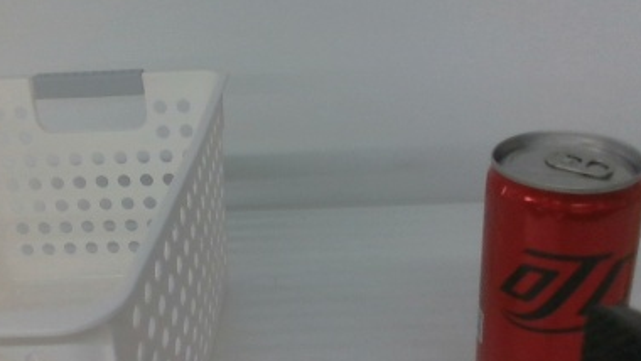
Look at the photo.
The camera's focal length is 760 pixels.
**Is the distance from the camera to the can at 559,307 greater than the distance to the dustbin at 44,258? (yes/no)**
No

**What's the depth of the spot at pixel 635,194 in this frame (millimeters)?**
281

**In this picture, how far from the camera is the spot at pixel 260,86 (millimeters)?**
604

